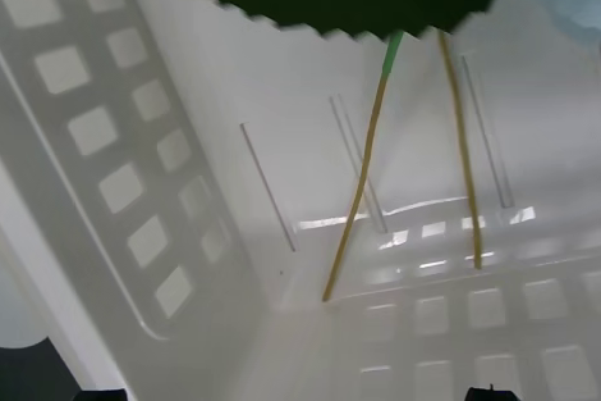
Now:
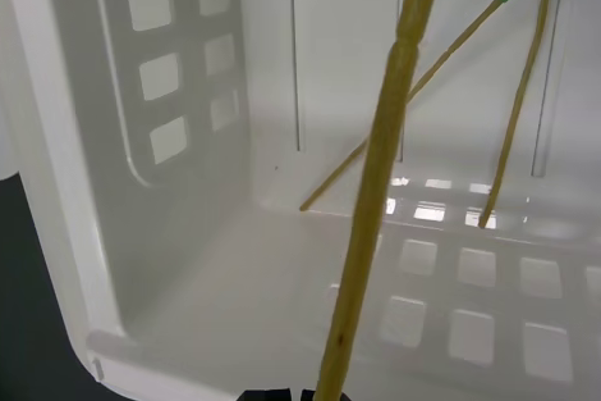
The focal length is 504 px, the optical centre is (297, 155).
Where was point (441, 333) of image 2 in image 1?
[471, 386]
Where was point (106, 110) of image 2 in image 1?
[110, 292]
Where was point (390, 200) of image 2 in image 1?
[394, 267]
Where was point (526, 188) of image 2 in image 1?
[503, 221]
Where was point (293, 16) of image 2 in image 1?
[247, 140]
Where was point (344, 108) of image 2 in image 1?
[319, 202]
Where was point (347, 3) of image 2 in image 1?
[289, 116]
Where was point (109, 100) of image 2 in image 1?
[110, 282]
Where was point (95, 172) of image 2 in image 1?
[116, 349]
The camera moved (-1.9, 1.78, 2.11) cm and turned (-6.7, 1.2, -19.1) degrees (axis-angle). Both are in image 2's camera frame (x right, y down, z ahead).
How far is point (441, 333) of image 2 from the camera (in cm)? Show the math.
Match in image 1: (471, 386)
Lens distortion: small
Without the rotation = (471, 386) rotated by (6.7, -1.2, 19.1) degrees = (380, 357)
Shift in x = 380 − 441 = -61 px
Pixels from centre = 380 − 297 = 83 px
Depth = (focal length × move right − pixels from centre × move ahead) / shift = (504 × (-1.9) − 83 × 2.11) / (-61) = (-957.6 − 175.13) / (-61) = -1132.73 / (-61) = 18.6 cm
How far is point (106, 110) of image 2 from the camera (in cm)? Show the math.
Match in image 1: (110, 292)
Lens distortion: small
Without the rotation = (110, 292) rotated by (6.7, -1.2, 19.1) degrees = (77, 163)
Shift in y = 163 − 110 = 53 px
Pixels from centre = 163 − 155 = 8 px
Depth = (focal length × move down − pixels from centre × move ahead) / shift = (504 × 1.78 − 8 × 2.11) / 53 = (897.12 − 16.88) / 53 = 880.24 / 53 = 16.6 cm
